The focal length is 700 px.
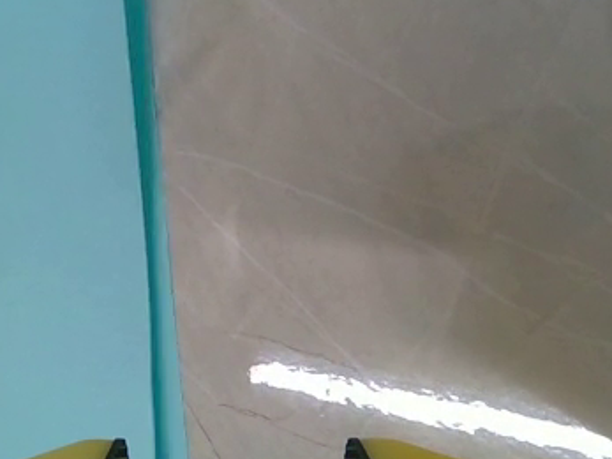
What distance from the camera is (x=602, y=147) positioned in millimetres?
90

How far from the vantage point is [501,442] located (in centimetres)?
11.0

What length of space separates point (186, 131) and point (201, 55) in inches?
0.55

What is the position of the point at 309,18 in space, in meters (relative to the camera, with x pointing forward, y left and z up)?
(0.103, 0.000, 0.031)

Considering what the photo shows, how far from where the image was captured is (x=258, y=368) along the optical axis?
12.9 centimetres

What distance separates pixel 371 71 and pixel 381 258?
0.029 metres

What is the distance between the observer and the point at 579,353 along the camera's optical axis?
0.100 m

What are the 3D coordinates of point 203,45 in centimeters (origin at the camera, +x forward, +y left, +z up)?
(11.3, 1.7, 3.0)

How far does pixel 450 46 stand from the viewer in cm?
9.5

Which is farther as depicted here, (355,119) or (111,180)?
(111,180)

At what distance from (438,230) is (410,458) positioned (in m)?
0.034

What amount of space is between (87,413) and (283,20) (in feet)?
0.328

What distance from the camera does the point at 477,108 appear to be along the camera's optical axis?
96 millimetres

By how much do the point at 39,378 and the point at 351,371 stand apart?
0.079 meters

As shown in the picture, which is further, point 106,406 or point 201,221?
point 106,406

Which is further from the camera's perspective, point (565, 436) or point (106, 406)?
point (106, 406)

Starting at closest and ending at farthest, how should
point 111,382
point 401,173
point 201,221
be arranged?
1. point 401,173
2. point 201,221
3. point 111,382

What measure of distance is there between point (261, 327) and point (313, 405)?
0.65 inches

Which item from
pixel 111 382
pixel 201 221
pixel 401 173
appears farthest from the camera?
pixel 111 382

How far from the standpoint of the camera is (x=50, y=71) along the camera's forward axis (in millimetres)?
127

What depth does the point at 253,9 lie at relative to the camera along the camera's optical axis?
0.349ft

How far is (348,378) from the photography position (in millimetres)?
119

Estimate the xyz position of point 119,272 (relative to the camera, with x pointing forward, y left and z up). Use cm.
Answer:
(13.6, 3.8, -0.9)
